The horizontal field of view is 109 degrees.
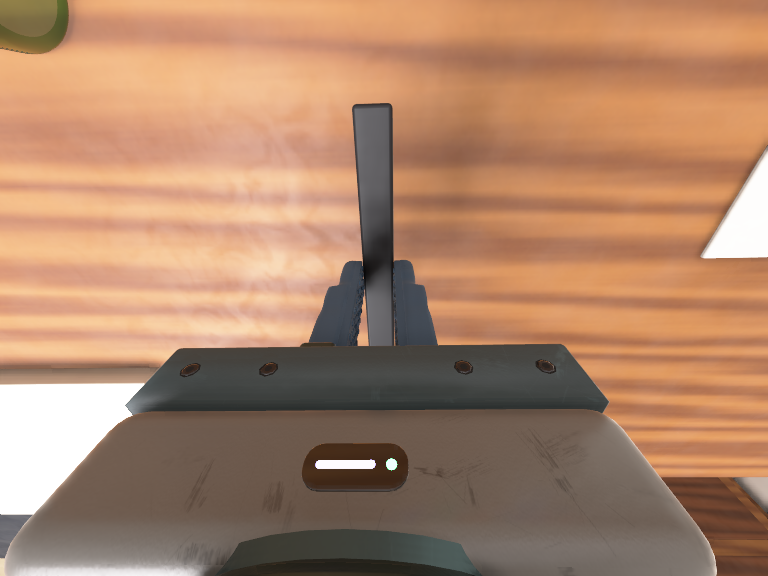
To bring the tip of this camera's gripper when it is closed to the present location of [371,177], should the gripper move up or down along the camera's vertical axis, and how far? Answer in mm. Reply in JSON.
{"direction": "up", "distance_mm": 46}

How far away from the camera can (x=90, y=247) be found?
0.811ft

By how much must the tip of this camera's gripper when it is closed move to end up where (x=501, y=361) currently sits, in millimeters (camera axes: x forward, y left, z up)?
(-92, -34, -27)

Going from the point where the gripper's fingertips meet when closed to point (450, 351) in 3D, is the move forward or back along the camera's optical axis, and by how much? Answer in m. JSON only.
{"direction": "back", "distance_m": 0.089}

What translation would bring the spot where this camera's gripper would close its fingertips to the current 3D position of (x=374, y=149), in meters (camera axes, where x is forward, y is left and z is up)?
(-0.037, 0.001, 0.057)

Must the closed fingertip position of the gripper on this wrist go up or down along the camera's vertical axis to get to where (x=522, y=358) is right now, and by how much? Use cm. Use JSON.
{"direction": "down", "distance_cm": 2.6}

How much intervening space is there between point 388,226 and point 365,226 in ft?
0.04

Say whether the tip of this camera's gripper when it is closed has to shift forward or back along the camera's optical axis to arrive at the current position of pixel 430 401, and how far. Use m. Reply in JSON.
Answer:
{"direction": "back", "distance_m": 0.102}

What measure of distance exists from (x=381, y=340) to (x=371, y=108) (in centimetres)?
13.2

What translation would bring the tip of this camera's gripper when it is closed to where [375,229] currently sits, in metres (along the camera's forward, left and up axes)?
(-0.017, 0.001, 0.024)

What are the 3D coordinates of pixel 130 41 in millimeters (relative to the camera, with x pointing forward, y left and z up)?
(175, 162, 157)

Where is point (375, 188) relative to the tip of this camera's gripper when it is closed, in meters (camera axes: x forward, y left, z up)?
(-0.028, 0.001, 0.042)

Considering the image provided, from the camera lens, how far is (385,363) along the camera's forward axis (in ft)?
0.24

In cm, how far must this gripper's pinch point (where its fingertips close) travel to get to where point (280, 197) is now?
12.0

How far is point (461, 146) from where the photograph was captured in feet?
0.67

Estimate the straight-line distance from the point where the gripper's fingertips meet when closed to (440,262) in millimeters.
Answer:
104

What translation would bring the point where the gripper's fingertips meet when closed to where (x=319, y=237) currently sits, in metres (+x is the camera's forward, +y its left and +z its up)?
(0.076, 0.053, 0.037)

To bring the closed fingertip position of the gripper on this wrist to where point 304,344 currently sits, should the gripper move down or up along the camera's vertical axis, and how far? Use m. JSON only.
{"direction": "down", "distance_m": 0.027}

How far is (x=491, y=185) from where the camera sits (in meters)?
0.22

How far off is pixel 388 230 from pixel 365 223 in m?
0.01
